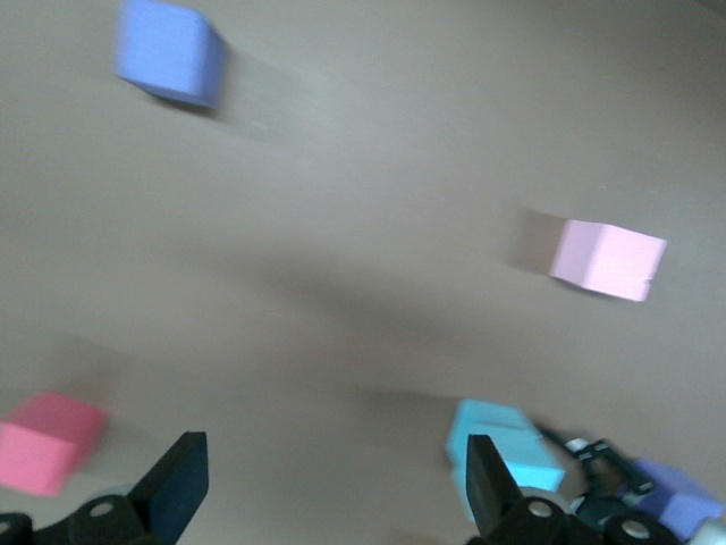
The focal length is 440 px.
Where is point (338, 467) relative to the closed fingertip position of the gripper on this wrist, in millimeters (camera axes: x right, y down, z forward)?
(-20, 147, 319)

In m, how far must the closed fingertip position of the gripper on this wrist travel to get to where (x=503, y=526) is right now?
0.08

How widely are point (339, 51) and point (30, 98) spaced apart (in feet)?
0.91

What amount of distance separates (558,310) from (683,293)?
139mm

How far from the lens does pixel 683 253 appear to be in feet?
1.50

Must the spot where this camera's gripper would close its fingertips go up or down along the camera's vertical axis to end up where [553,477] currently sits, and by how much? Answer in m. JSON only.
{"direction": "down", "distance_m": 0.107}

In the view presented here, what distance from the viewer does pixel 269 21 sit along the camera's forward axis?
386 mm

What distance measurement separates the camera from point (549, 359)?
1.551ft

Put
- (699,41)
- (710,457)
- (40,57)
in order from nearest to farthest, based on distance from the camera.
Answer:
(40,57), (699,41), (710,457)

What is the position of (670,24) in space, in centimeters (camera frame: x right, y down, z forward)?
(28.6, -23.7, 41.0)

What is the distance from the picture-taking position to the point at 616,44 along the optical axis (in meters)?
0.41

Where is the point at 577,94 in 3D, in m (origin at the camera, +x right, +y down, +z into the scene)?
(0.203, -0.175, 0.418)

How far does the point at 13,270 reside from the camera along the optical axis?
1.362ft

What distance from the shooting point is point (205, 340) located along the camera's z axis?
1.453 ft

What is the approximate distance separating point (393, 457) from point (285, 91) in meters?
0.39

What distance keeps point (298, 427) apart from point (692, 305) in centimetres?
44.4

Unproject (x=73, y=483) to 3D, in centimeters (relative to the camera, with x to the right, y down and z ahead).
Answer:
(-31.2, 21.9, 46.4)

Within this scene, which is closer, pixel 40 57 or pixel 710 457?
pixel 40 57

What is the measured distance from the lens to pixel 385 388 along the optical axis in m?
0.47

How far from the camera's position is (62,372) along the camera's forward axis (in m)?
0.44

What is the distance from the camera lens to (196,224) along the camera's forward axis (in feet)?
1.37

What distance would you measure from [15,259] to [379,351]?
1.187 feet

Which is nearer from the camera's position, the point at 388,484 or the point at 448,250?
the point at 448,250

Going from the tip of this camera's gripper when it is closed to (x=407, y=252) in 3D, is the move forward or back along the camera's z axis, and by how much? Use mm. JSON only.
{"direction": "forward", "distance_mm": 274}

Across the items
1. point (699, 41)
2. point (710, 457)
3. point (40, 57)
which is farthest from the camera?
point (710, 457)

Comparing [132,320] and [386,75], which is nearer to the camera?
[386,75]

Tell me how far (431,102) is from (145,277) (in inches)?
12.64
